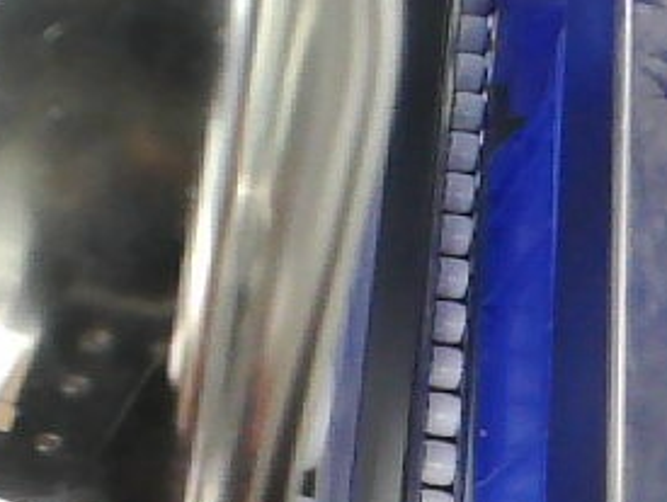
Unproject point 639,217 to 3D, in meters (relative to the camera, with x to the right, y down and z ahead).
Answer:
(0.067, -0.007, 0.281)

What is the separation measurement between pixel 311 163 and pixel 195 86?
1.74 inches

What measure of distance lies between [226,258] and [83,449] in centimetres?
5.0

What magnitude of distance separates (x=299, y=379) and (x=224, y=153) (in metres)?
0.07

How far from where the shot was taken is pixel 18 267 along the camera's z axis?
0.641ft

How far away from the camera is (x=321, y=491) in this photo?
0.27 metres

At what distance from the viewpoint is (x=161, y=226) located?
0.19 meters

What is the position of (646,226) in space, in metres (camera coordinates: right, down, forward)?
(0.069, -0.005, 0.280)

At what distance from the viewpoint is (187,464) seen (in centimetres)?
18.8

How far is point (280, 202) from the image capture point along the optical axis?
0.16 m

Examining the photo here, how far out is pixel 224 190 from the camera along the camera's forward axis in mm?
182

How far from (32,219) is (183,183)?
0.03 metres

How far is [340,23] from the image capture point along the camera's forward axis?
0.583 ft

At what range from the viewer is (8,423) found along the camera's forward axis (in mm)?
207

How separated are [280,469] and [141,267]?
0.272 feet

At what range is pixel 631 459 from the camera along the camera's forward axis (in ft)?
0.84

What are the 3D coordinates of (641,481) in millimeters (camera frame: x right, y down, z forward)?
(63, 48, 254)

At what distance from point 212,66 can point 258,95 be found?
12 millimetres
